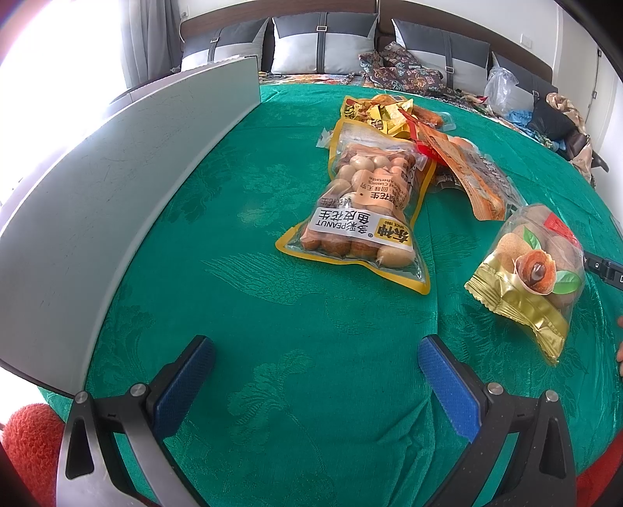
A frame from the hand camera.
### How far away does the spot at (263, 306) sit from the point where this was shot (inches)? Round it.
5 inches

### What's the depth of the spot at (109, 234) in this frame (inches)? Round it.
5 inches

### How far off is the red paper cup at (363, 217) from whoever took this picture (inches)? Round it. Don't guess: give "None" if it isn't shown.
None

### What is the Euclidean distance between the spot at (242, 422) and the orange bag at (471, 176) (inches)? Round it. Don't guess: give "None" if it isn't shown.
9 inches

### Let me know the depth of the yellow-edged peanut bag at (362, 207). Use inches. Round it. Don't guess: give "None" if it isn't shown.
6 inches

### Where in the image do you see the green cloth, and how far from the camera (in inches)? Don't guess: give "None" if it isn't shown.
(234, 273), 6 inches

